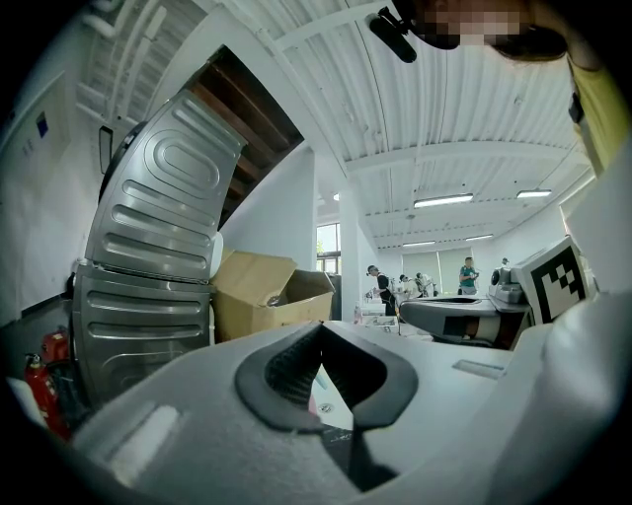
**Question:** Pixel column 376, row 237 and pixel column 200, row 285: which of them is farther from the lens?
**Answer:** pixel column 376, row 237

**Question:** Give me the range from the camera to pixel column 215, row 244.
**Answer:** approx. 60 centimetres

**Question:** So how far away from us is pixel column 437, row 134 in this picture?
**Answer:** approx. 126 centimetres

**Question:** For this image, is pixel column 221, row 243 less than 38 centimetres away from the camera?
**Answer:** no

**Question:** Depth of pixel column 384, row 244 from the viewer?
**Answer:** approx. 479 centimetres

**Question:** Tell me the distance from the viewpoint to pixel column 359, row 198.
**Answer:** approx. 284 centimetres

